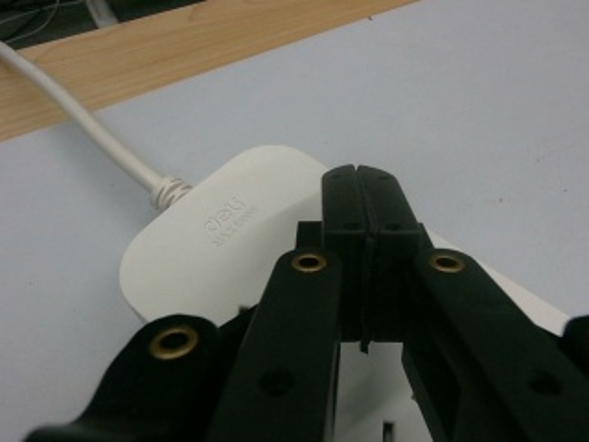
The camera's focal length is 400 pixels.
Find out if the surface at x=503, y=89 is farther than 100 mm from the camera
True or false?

True.

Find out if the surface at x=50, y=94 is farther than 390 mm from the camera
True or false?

False.

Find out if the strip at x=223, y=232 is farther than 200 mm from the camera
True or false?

False.

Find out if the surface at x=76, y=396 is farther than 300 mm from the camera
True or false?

False.

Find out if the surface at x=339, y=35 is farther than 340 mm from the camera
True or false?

False.

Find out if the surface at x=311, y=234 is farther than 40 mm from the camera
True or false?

True.

